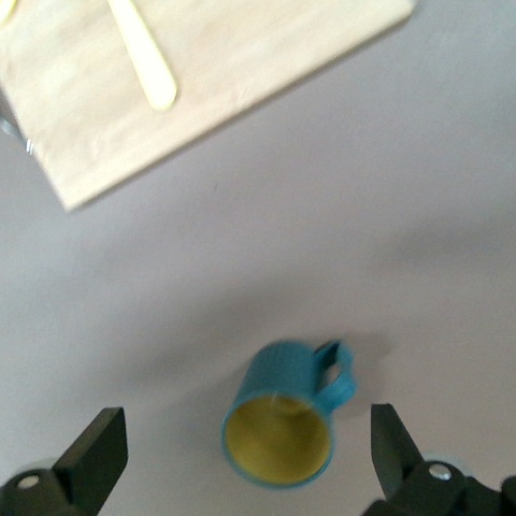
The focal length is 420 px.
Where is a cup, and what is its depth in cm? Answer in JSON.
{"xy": [291, 418], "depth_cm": 36.6}
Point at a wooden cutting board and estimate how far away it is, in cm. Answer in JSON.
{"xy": [57, 58], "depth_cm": 33.7}
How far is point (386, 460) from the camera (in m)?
0.128
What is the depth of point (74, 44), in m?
0.333
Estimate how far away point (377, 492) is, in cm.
39.8
